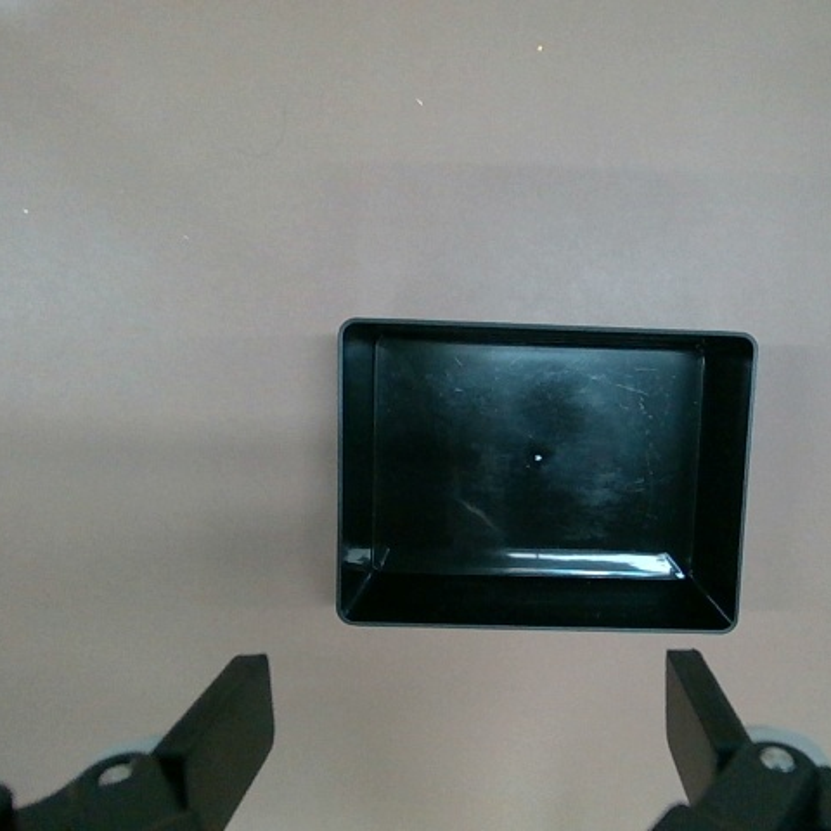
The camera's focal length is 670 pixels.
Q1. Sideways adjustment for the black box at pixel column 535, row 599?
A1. I need to move sideways to line up with the black box at pixel column 535, row 599, and the move is 3.4cm to the right.

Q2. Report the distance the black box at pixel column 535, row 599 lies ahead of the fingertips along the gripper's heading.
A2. Measured along the approach axis, the fingertips are short of the black box at pixel column 535, row 599 by 41.1cm.

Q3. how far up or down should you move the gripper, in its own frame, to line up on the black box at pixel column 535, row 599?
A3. The up/down offset of the black box at pixel column 535, row 599 from the tool axis, in the end effector's frame, is 14.9cm down.

